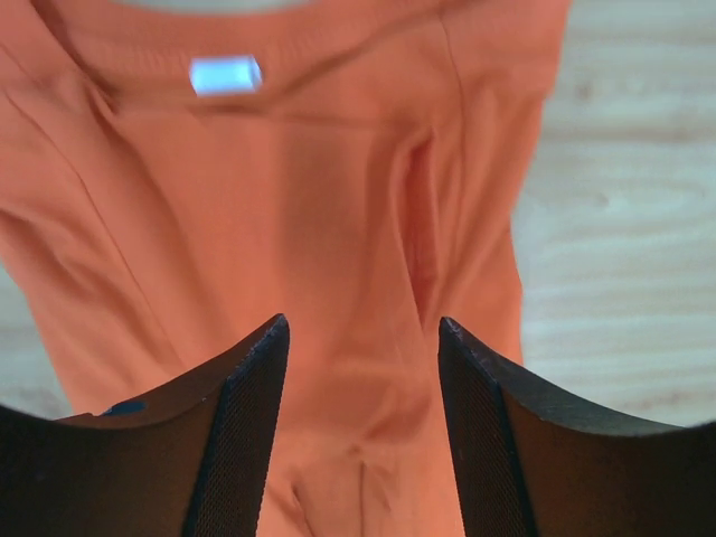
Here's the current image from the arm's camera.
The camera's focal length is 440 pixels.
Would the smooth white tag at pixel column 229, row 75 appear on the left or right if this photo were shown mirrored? Right.
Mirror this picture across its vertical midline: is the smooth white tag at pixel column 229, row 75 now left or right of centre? Right.
